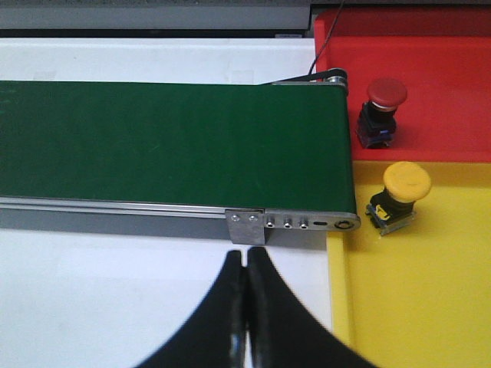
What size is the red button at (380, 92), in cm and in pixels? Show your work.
Real span ~ 3.7 cm
Edge pixels: (367, 92), (406, 92)
Span in the image = 406 - 367 = 39 px
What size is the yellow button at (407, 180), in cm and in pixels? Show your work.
Real span ~ 3.6 cm
Edge pixels: (388, 190), (426, 171)
Span in the image = sqrt((426 - 388)**2 + (190 - 171)**2) = 42 px
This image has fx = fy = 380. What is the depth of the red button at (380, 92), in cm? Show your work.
Depth = focal length * real span / span in the image = 380 * 3.7 / 39 = 36.1 cm
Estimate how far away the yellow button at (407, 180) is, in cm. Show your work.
Depth = focal length * real span / span in the image = 380 * 3.6 / 42 = 32.6 cm
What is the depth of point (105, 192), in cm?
33.8
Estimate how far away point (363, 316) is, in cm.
33.3
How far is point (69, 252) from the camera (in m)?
0.385
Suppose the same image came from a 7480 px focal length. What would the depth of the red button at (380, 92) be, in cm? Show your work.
Depth = focal length * real span / span in the image = 7480 * 3.7 / 39 = 709.6 cm
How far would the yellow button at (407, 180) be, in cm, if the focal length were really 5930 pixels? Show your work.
Depth = focal length * real span / span in the image = 5930 * 3.6 / 42 = 508.3 cm
